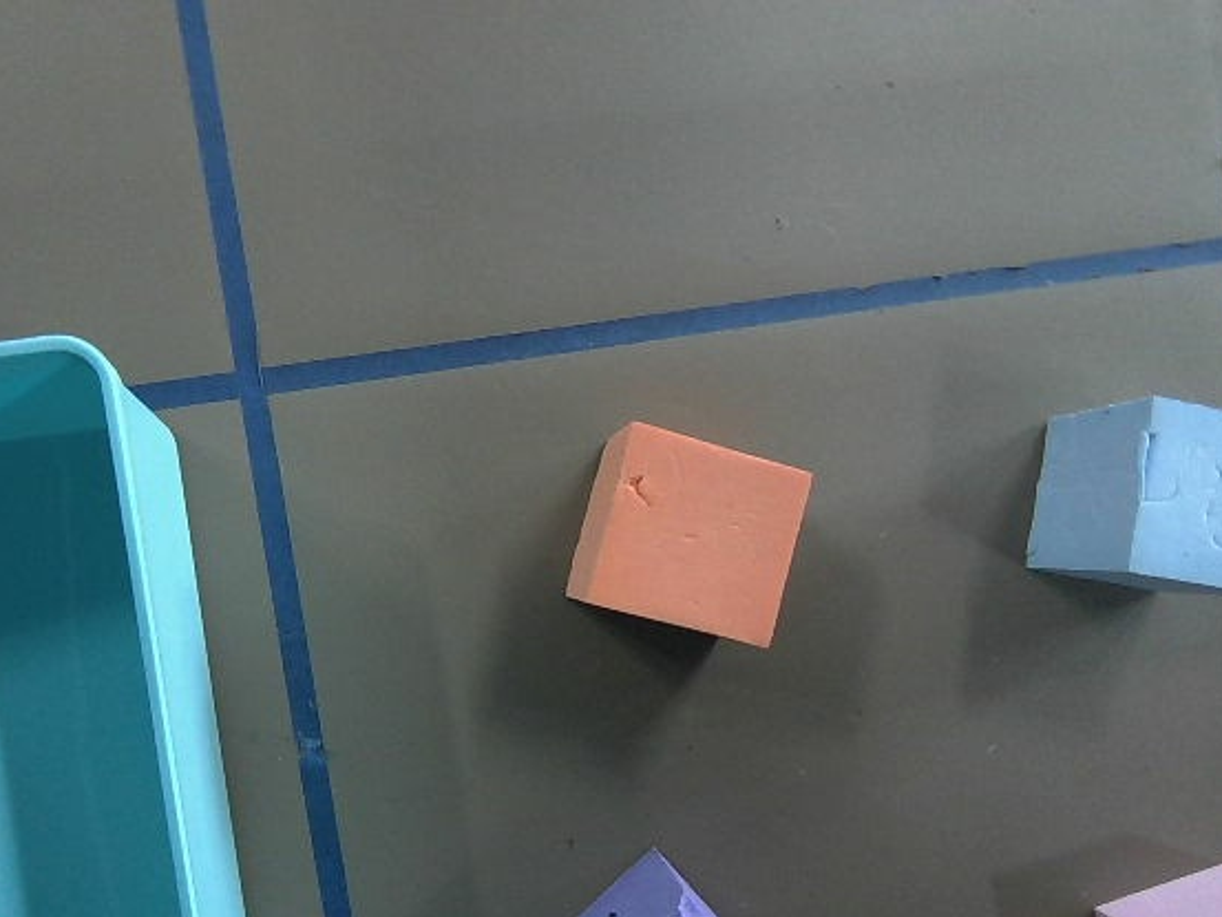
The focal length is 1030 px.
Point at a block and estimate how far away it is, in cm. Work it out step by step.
Position in the image: (692, 520)
Opposite edges: (667, 621), (711, 445)
Size in the image = sqrt((711 - 667)**2 + (621 - 445)**2) = 181 px
Physical size ~ 5.9 cm
Depth = focal length * physical size / size in the image = 1030 * 5.9 / 181 = 33.6 cm
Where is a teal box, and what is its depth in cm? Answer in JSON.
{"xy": [40, 904], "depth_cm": 36.1}
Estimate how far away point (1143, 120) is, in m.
0.415
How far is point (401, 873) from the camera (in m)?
0.378
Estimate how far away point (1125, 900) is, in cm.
40.7
